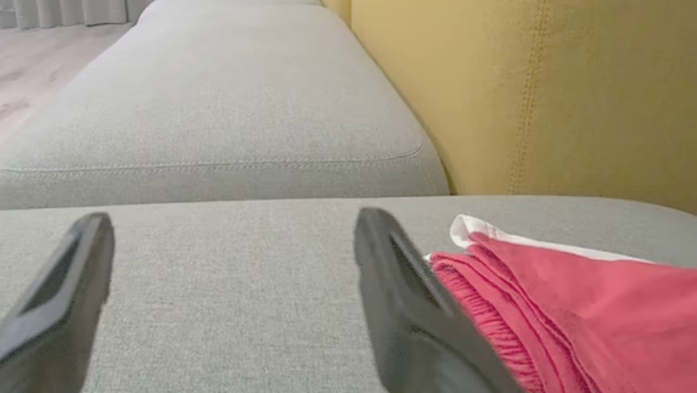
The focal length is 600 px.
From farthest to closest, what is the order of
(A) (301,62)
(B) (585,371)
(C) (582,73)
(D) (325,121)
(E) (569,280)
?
1. (A) (301,62)
2. (D) (325,121)
3. (C) (582,73)
4. (E) (569,280)
5. (B) (585,371)

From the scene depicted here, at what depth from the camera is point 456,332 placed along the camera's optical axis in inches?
3.32

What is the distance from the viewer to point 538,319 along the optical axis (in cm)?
26.8

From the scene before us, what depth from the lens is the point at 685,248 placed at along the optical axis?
0.46 m

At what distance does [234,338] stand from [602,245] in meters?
0.27

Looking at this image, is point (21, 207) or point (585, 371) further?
point (21, 207)

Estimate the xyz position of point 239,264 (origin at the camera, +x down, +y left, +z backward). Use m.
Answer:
(0.044, 0.070, -0.377)

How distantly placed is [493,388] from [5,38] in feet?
12.61

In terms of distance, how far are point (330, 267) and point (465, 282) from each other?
0.11 m

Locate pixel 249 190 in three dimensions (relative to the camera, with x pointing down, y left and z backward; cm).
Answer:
(-0.7, 11.0, -66.2)

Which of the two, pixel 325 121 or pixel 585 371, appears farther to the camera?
pixel 325 121

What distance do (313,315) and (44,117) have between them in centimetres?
58.2

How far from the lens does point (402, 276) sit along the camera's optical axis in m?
0.09

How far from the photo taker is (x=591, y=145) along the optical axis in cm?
62.5

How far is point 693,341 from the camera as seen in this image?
0.926 ft

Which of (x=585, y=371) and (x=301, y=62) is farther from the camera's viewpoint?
(x=301, y=62)

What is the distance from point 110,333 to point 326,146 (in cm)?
42.3

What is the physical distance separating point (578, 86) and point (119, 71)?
2.169 feet

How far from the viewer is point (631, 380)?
9.90 inches

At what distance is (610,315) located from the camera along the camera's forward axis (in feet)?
0.96

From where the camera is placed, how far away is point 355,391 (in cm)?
28.7

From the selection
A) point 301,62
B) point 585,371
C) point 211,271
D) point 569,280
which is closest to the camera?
point 585,371

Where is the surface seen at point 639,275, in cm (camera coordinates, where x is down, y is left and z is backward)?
(3.7, -13.4, -31.4)
